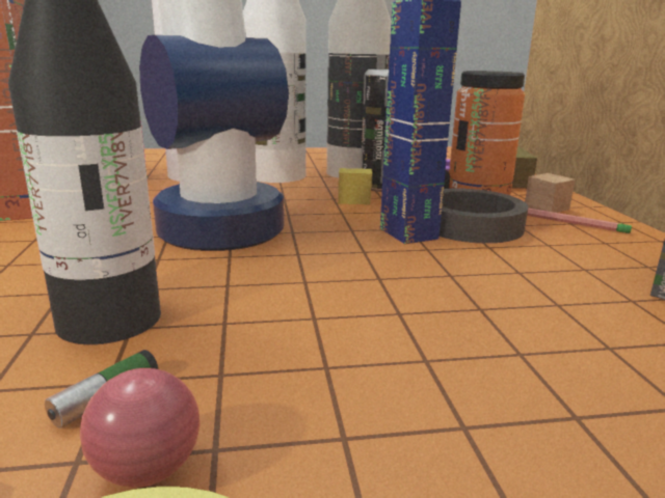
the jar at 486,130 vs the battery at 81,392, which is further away The jar
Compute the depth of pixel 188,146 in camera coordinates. 42.7 cm
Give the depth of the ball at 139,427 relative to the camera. 18.3 cm
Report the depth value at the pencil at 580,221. 51.3 cm
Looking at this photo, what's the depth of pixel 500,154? 54.9 cm
